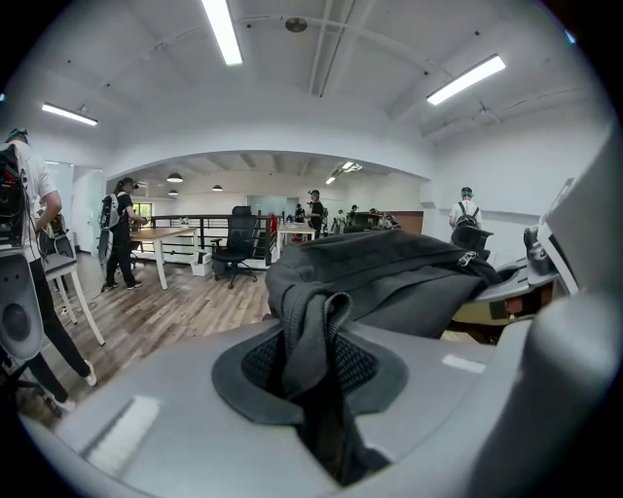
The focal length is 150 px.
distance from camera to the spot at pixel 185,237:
268.5 centimetres
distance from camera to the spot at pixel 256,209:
512.7 centimetres
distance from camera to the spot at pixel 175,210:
466.5 centimetres
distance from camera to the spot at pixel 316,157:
259.5 centimetres
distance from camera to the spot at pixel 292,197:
523.6 centimetres
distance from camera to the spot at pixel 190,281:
196.5 centimetres
